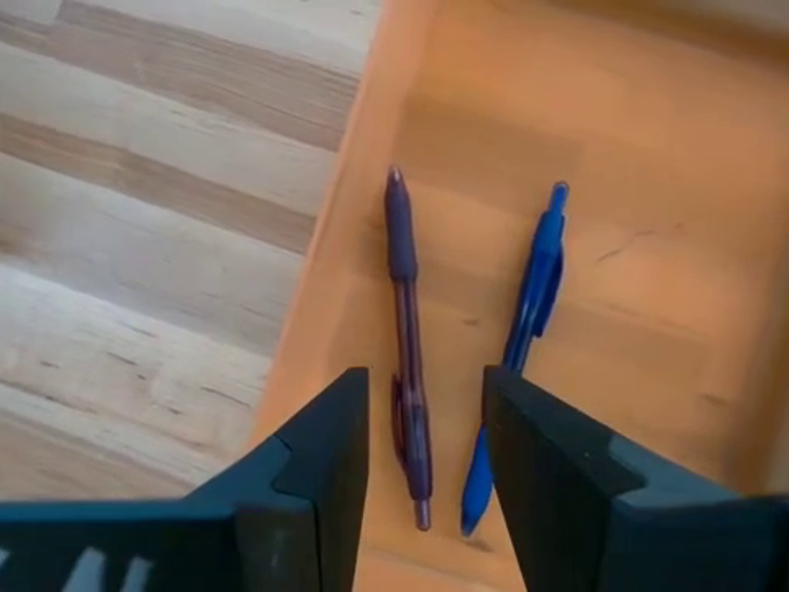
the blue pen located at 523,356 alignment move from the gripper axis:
right by 0.046m, then down by 0.041m
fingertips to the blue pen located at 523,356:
0.114m
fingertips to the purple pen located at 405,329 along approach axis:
0.102m
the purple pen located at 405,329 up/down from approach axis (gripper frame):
down by 0.032m
